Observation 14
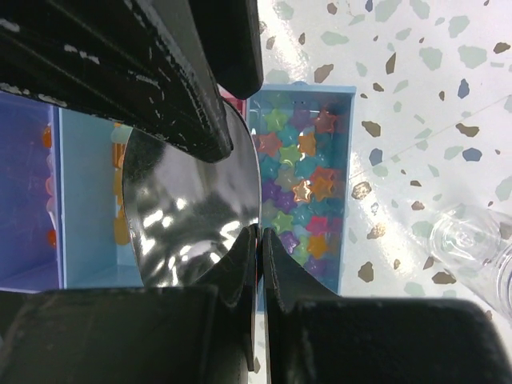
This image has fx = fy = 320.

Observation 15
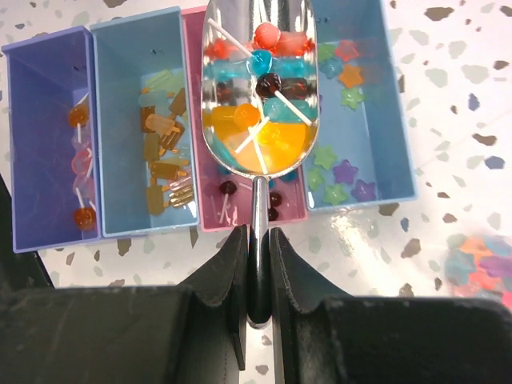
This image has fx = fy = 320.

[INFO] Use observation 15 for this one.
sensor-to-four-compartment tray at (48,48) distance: 25 cm
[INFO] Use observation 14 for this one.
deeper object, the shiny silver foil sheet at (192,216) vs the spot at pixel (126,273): the spot at pixel (126,273)
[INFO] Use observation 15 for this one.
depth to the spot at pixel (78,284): 30 cm
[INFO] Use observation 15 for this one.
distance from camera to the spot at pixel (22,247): 24 cm
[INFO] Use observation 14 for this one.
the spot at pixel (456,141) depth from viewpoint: 27 cm
